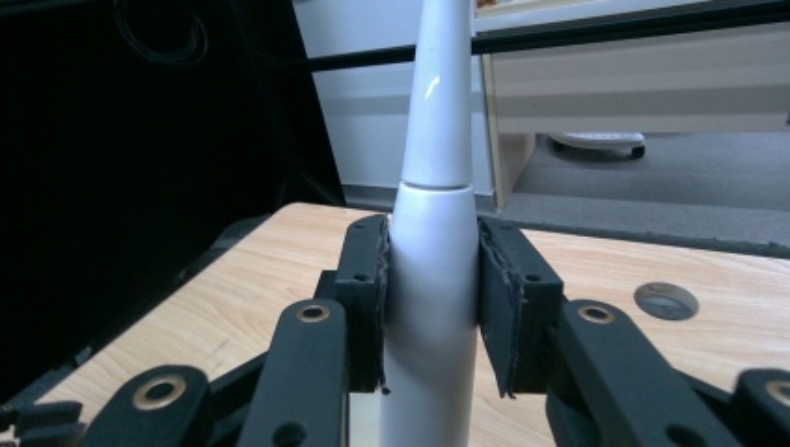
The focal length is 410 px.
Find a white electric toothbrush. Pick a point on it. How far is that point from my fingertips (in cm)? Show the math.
Where the fingertips would meet: at (426, 246), depth ≈ 11.2 cm
White electric toothbrush: at (431, 300), depth ≈ 9.1 cm
Ahead = object depth - fingertip depth = 9.1 - 11.2 = -2.1 cm
Right of the fingertips ≈ -0.1 cm
Down from the fingertips ≈ 1.1 cm
Distance = sqrt(ahead^2 + right^2 + down^2) = sqrt((-2.1)^2 + (-0.1)^2 + 1.1^2) = 2.4 cm
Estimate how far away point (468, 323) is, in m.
0.096
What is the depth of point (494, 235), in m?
0.093
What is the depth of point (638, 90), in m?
1.218
